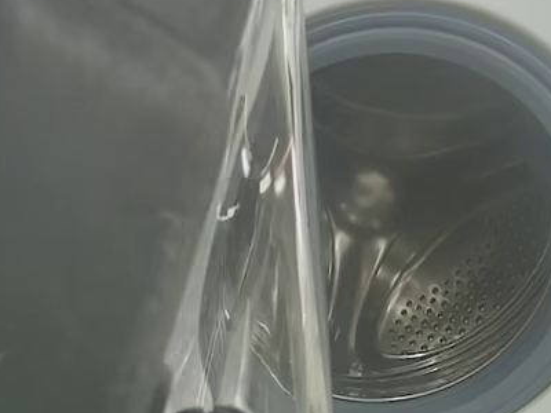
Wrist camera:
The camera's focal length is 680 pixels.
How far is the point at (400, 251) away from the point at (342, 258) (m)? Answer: 0.045 m
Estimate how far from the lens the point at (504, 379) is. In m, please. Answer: 0.530 m
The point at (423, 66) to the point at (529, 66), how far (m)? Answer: 0.070 m
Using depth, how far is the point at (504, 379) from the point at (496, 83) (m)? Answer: 0.222 m
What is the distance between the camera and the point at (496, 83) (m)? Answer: 0.501 m
